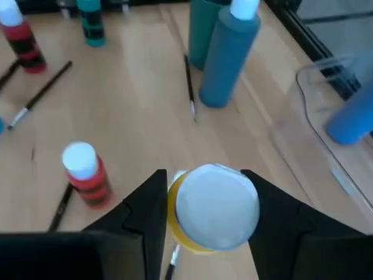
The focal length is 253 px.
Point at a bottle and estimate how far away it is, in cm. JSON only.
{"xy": [216, 209], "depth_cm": 7.7}
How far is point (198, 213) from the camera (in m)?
0.077
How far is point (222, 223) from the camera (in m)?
0.076
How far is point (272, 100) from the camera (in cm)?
40.4
